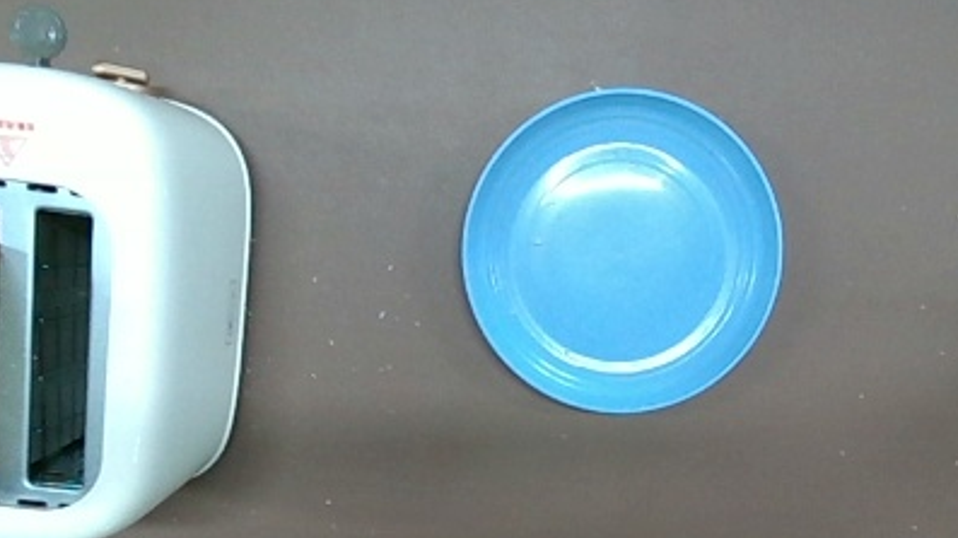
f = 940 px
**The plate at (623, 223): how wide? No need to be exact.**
approx. 8 inches

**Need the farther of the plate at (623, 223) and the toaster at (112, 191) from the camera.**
the plate

